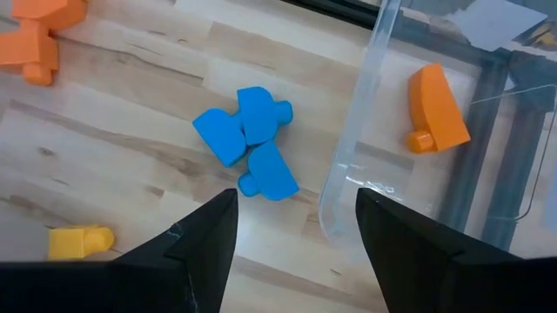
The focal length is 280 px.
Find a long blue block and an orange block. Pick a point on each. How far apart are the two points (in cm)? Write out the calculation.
Long blue block: pixel (262, 114), depth ≈ 31.7 cm
Orange block: pixel (439, 134), depth ≈ 31.4 cm
Offset across the image ≈ 19.9 cm
Depth offset = 31.7 − 31.4 = 0.3 cm
Distance = √(offset across the image² + depth offset²) = √(19.9² + 0.3²) = 19.9 cm
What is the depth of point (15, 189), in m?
0.341
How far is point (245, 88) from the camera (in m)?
0.318
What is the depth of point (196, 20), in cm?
35.7
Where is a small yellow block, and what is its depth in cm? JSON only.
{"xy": [76, 242], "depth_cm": 30.6}
